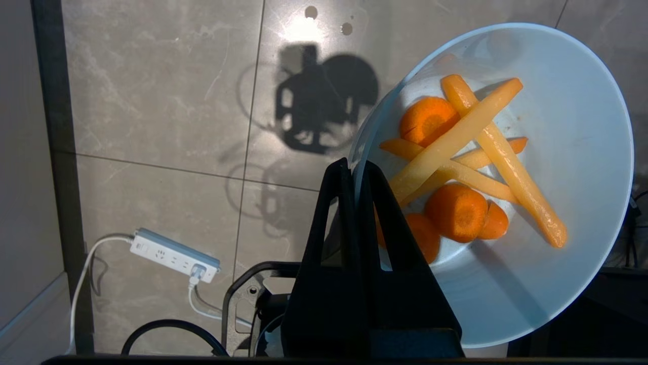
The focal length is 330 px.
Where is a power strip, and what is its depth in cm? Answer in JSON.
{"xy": [158, 249], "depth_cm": 78.9}
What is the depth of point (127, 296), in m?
0.878
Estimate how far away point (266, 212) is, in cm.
80.0
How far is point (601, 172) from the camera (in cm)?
14.5
